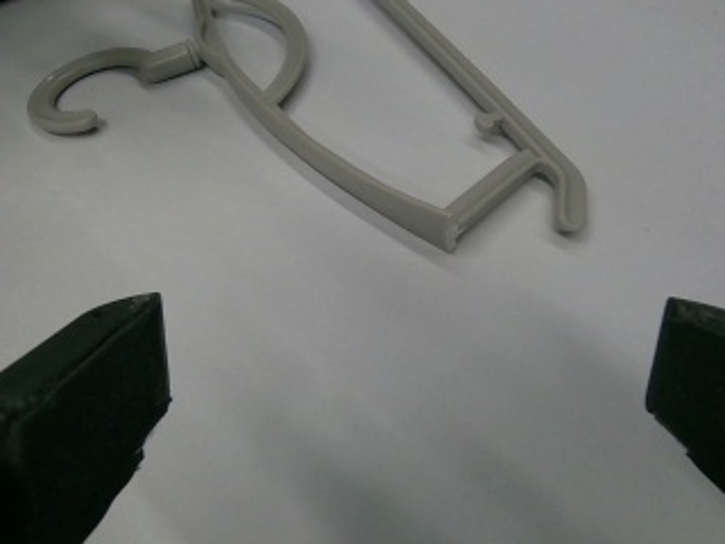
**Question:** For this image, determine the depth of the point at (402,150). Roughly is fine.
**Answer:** Around 20 centimetres

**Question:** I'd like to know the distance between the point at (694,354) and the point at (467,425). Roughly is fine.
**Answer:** Around 7 centimetres

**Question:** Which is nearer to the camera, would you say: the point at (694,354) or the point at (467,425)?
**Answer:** The point at (694,354)

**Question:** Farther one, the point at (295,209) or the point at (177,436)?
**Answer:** The point at (295,209)

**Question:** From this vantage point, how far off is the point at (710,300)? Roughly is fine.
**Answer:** Around 15 centimetres

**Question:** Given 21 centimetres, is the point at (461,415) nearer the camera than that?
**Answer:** Yes

